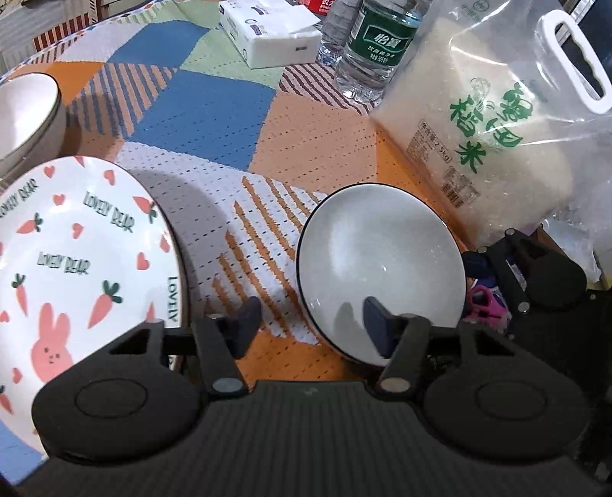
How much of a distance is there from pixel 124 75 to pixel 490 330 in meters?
0.403

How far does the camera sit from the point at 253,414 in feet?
0.166

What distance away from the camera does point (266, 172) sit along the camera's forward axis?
241 millimetres

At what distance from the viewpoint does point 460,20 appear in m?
0.160

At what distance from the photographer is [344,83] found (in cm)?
30.7

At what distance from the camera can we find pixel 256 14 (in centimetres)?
27.0

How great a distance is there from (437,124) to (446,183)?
5.6 centimetres

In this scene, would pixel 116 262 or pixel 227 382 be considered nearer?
pixel 227 382

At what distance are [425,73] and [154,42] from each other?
0.353 m

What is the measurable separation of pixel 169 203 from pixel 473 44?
0.277 metres

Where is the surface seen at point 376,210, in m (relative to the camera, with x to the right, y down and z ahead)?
(0.045, -0.018, 0.191)

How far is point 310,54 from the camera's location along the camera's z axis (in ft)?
1.019

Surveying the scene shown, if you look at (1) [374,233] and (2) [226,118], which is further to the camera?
(2) [226,118]

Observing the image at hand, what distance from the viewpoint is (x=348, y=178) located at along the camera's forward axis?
26.0cm

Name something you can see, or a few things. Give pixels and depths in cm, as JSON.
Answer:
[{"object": "desk", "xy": [318, 126], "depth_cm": 27.8}, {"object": "white bowl", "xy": [379, 264], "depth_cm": 19.5}]

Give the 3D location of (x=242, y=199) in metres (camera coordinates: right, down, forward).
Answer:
(-0.054, -0.030, 0.225)

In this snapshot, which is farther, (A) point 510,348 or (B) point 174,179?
(B) point 174,179

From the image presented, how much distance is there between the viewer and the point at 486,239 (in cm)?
23.5
